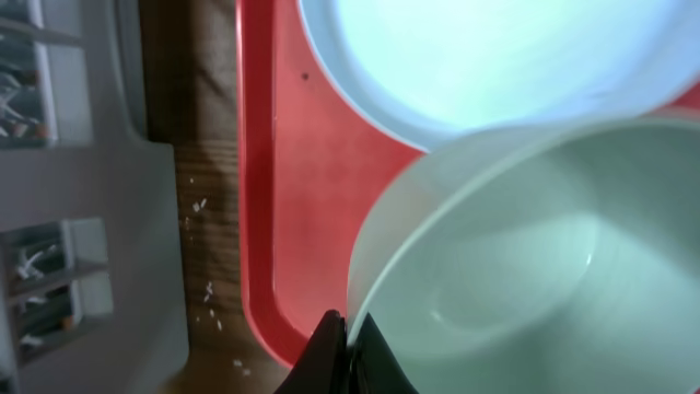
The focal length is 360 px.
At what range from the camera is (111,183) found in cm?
18.8

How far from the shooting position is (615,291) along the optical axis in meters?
0.137

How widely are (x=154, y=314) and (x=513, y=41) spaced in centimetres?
25.4

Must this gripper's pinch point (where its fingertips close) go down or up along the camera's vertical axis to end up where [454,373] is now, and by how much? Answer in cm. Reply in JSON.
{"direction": "down", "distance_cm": 3.6}

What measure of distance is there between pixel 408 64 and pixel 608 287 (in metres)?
0.132

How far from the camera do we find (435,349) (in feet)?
0.462

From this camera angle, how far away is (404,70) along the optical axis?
0.595ft

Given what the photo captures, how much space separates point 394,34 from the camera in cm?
18.0

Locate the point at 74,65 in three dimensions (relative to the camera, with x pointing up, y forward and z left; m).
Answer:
(0.062, 0.168, 0.130)

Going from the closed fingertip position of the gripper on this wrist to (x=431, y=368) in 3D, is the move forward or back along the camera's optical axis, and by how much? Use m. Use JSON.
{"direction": "forward", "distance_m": 0.043}

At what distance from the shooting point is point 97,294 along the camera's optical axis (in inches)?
7.35

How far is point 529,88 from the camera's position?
0.167 m

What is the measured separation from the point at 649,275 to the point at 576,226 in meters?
0.029

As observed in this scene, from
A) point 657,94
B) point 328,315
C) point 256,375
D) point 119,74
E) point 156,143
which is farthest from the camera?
point 256,375

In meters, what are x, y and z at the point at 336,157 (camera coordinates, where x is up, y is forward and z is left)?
(0.022, 0.199, 0.006)

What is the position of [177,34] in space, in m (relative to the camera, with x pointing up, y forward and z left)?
(0.098, 0.214, 0.103)

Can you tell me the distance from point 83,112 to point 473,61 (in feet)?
0.631

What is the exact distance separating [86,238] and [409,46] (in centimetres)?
19.0

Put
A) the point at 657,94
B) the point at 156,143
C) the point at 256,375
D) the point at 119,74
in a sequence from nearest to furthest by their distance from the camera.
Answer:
the point at 657,94, the point at 119,74, the point at 156,143, the point at 256,375

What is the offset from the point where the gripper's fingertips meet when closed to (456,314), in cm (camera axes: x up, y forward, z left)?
(-1.3, 4.9, -4.5)

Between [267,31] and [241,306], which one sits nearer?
[267,31]

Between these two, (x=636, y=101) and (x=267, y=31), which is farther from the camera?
(x=267, y=31)

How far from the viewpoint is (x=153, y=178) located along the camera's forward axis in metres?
0.213

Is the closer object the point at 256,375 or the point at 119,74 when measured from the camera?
the point at 119,74

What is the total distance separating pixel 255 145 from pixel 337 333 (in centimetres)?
14.6

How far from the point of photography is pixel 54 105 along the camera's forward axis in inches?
6.35

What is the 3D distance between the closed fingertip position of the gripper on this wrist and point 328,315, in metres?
0.011
